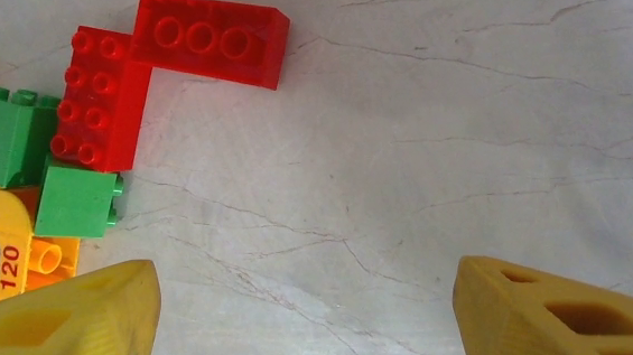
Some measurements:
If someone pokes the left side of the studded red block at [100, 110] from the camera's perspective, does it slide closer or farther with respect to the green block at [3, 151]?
farther
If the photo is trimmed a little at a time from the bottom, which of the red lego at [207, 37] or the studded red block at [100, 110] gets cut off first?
the studded red block
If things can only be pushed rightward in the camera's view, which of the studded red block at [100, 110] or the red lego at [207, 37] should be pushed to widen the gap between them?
the red lego
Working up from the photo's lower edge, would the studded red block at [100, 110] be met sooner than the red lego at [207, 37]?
yes
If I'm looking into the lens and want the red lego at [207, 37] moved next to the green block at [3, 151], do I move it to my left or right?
right
